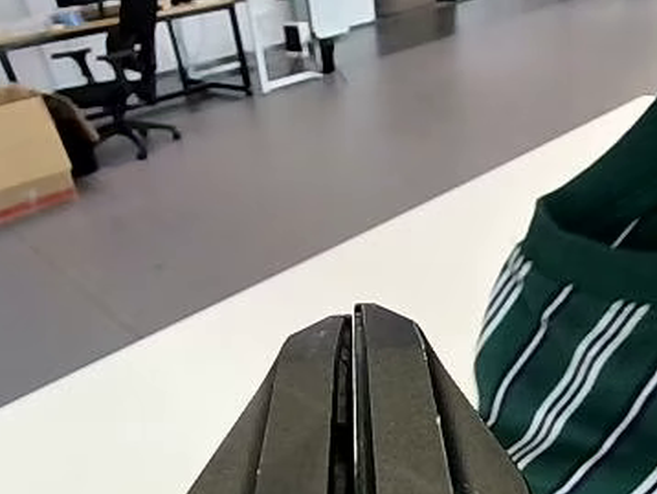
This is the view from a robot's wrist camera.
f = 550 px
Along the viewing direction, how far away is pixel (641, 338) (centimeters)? 18.5 centimeters.
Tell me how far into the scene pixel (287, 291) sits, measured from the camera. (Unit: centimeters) 47.9 centimeters.
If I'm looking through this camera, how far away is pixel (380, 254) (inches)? 20.8 inches.
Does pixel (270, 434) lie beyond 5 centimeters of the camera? Yes.
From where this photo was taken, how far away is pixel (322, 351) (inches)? 3.2 inches.
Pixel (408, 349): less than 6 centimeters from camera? No.
